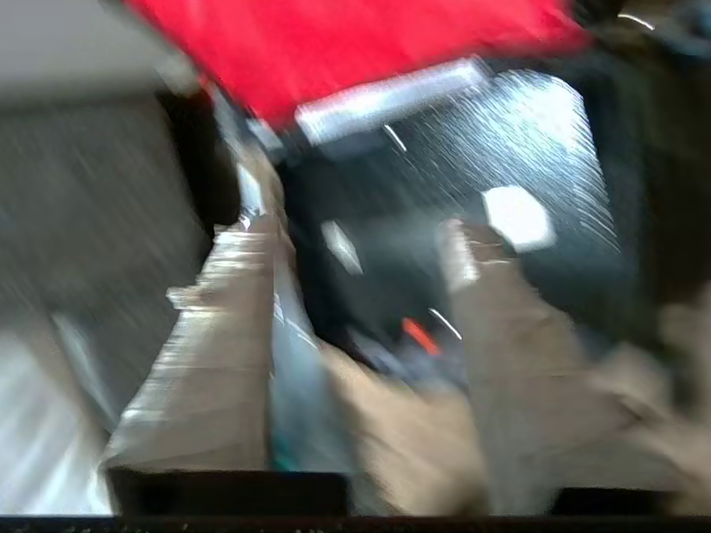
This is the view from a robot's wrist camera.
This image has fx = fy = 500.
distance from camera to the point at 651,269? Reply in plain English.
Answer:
The z-distance from the camera to the point at 651,269 is 30.3cm.
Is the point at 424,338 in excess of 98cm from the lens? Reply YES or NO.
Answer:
NO.
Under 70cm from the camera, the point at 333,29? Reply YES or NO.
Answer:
YES.
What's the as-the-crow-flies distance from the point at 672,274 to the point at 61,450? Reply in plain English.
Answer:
The point at 672,274 and the point at 61,450 sit about 68.3cm from each other.
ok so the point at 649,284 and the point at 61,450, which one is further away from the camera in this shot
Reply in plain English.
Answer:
Between the point at 649,284 and the point at 61,450, the one lying at greater depth is the point at 61,450.
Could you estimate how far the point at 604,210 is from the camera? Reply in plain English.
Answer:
The point at 604,210 has a depth from the camera of 29.8cm.
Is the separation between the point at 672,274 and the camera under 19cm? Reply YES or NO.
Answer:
NO.
